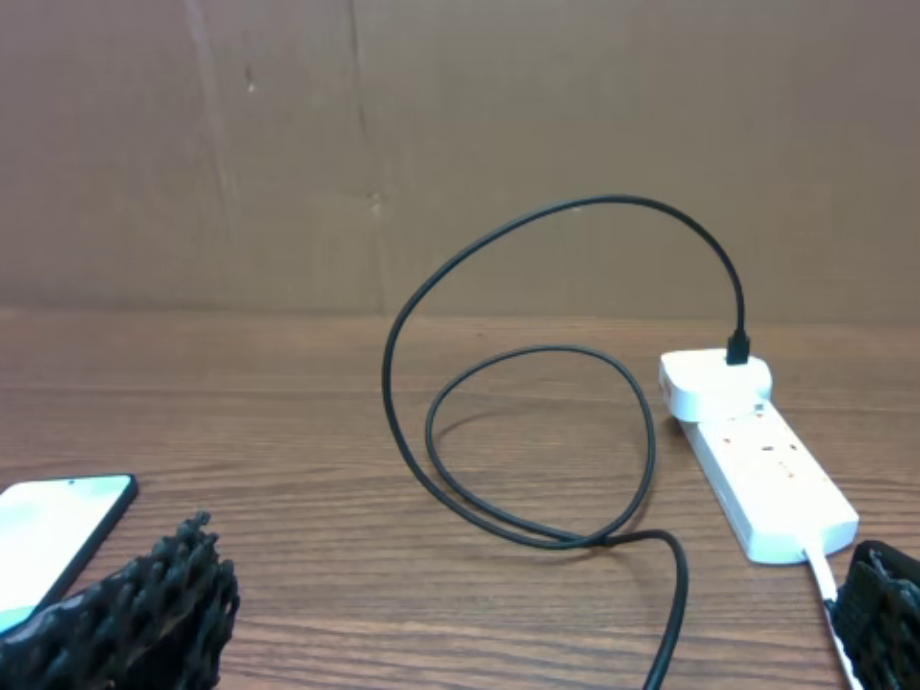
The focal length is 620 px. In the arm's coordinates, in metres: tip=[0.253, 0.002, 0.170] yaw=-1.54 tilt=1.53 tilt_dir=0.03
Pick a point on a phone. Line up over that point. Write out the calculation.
Phone: at (16, 556)
Going straight down, the gripper lands: below the picture
Gap right in the picture ~ -0.279 m
Gap up in the picture ~ 0.169 m
Picture right, in the arm's axes = (cos(yaw), sin(yaw)) = (cos(-1.54), sin(-1.54)) = (0.031, -1.000)
Picture up, in the arm's axes = (-sin(yaw), cos(yaw)) = (1.000, 0.031)
Move = gap right * picture right + gap up * picture up = -0.279 * (0.031, -1.000) + 0.169 * (1.000, 0.031) = (0.160, 0.284) m
Goal = tip + move = (0.253, 0.002) + (0.160, 0.284) = (0.413, 0.286) m
Distance to move = sqrt(0.160**2 + 0.284**2) = 0.326 m
Lined up before moving (within 0.02 m)? 0.326 >= 0.02, so no
